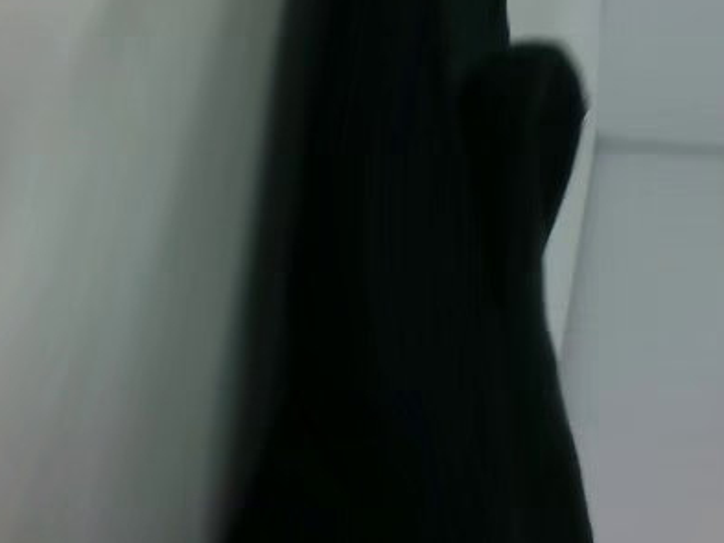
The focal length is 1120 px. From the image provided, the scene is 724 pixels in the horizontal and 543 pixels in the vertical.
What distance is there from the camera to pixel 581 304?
3.827 feet

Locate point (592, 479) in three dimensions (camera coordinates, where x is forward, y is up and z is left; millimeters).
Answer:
(1050, -190, -209)

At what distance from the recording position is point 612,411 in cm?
108.7

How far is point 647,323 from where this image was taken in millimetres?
1139

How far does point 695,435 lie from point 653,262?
0.658 feet

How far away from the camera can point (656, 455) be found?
105.4 centimetres

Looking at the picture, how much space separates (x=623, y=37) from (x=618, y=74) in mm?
50

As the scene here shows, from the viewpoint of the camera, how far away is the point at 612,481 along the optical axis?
3.432 ft

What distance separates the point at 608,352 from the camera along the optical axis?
1126 millimetres

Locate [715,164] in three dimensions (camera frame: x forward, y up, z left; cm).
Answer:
(124.2, 11.6, -38.0)

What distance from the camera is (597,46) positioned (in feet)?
4.030

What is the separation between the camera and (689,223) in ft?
3.945

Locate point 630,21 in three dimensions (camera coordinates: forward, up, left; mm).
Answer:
(1210, 266, -284)

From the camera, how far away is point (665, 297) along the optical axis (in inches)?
45.37
